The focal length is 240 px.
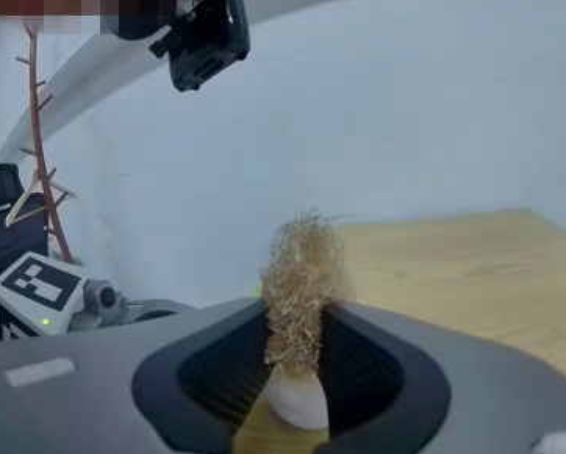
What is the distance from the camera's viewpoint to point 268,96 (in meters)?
0.555

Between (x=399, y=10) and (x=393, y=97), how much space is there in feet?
0.736

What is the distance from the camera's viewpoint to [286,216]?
0.665 m

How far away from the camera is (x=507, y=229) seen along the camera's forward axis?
38.8 cm

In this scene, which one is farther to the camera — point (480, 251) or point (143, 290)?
point (143, 290)

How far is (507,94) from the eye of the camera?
1.199ft

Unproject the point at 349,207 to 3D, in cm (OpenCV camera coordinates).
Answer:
(17.4, -4.8, 60.0)

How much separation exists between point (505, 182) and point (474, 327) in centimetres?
46.0

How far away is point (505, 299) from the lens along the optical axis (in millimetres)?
240

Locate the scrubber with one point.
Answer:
[302, 279]

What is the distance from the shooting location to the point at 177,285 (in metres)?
0.953

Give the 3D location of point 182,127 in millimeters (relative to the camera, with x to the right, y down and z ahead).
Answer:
(-325, -304, 672)

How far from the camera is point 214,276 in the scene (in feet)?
2.801

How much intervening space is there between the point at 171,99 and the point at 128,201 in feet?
1.528

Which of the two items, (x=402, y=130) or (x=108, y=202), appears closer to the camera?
(x=402, y=130)

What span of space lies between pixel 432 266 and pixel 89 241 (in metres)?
1.511

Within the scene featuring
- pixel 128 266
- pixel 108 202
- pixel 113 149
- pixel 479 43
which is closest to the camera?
pixel 479 43

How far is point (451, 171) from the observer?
484mm
